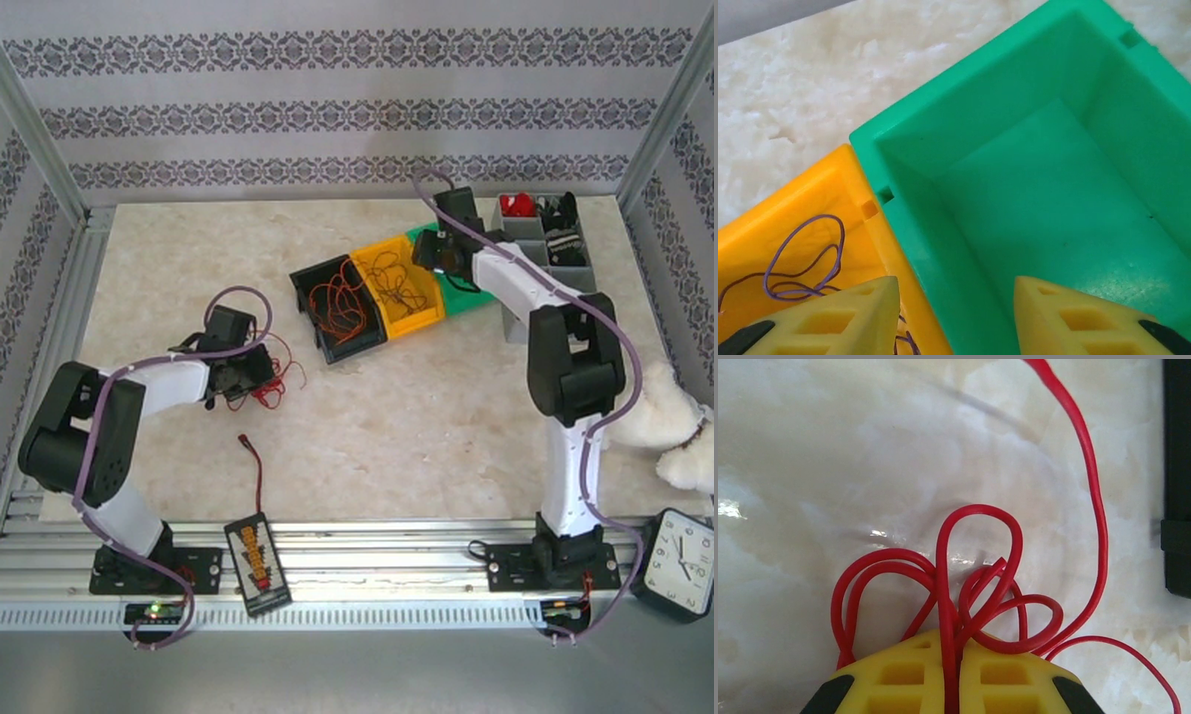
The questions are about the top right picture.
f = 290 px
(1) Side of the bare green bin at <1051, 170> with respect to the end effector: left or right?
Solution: right
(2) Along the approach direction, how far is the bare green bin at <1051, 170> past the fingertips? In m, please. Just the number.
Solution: 0.09
